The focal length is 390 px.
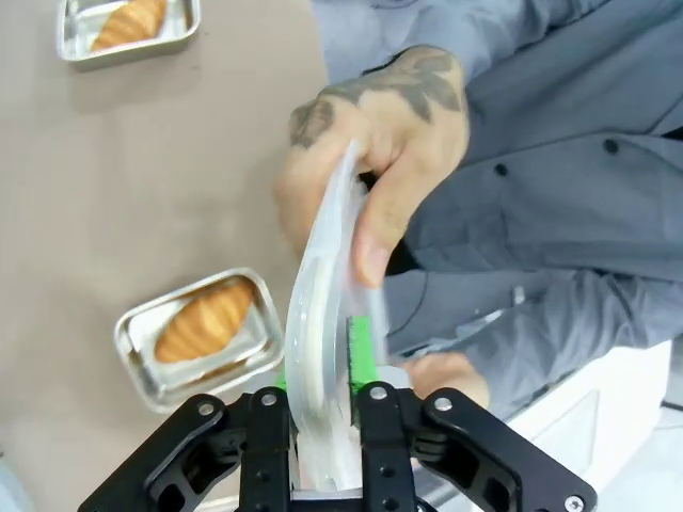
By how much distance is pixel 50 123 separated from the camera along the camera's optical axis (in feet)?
1.257

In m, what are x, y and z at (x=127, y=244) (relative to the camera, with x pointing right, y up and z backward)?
(-0.272, 0.023, -0.430)

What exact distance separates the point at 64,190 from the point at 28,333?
193 mm

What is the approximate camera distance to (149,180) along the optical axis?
439 mm

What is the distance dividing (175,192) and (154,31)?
22.3 cm

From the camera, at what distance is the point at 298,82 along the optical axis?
0.510m

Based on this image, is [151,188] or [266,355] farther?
[266,355]

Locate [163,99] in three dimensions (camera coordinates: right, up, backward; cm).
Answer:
(-24.1, 21.6, -44.2)

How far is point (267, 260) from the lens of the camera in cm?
49.6

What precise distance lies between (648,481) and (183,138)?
1.916m

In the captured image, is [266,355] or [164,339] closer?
[164,339]

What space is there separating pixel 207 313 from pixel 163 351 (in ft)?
0.233

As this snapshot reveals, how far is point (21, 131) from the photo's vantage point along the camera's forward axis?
14.42 inches

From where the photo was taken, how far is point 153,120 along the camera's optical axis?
438 mm

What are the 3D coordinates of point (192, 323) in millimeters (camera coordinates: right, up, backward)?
(-171, -67, -405)

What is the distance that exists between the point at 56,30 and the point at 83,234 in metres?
0.321

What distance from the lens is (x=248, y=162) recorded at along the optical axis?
0.485m

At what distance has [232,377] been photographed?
0.477 metres

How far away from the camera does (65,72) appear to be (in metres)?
0.386

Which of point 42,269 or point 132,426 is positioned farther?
point 132,426

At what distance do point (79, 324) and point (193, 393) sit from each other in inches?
6.89
